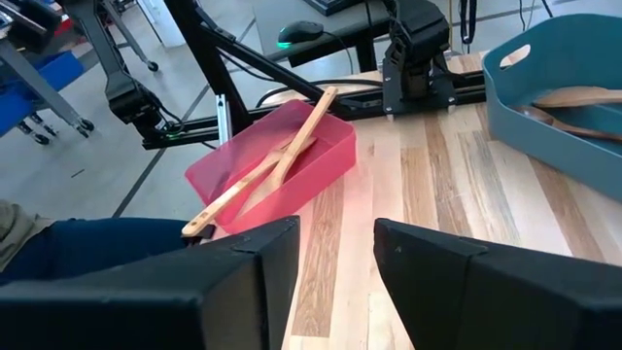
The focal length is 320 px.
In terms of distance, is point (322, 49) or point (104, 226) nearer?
point (104, 226)

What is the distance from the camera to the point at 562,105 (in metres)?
0.447

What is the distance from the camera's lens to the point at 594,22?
1.423 ft

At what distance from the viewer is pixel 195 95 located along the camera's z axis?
302.7 centimetres

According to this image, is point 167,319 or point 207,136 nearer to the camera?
point 167,319

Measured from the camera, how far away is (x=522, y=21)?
229.6 centimetres

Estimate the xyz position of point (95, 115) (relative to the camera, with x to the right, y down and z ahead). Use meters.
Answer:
(-2.320, -0.649, 3.355)

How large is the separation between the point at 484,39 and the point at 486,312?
2716mm

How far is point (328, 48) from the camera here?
801 mm

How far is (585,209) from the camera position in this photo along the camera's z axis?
1.214ft

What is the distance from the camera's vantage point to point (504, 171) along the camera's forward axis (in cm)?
43.9

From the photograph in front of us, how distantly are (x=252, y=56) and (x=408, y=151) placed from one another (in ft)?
1.052

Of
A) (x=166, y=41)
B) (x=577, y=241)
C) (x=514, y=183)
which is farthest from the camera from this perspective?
(x=166, y=41)

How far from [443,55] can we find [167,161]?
2.178 m

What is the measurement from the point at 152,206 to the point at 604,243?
2146 millimetres

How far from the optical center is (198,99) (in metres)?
2.938

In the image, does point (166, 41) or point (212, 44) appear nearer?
point (212, 44)

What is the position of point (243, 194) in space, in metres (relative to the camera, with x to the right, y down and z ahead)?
(-0.107, 0.031, 0.497)

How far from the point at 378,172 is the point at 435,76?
232 millimetres

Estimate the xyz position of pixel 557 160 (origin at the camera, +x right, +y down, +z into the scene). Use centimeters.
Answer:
(31.7, -1.9, 40.1)

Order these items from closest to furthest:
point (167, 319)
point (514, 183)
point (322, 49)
point (167, 319), point (514, 183), point (322, 49)

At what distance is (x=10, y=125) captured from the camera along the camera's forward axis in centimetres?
268.0

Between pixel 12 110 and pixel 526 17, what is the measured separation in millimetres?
4253
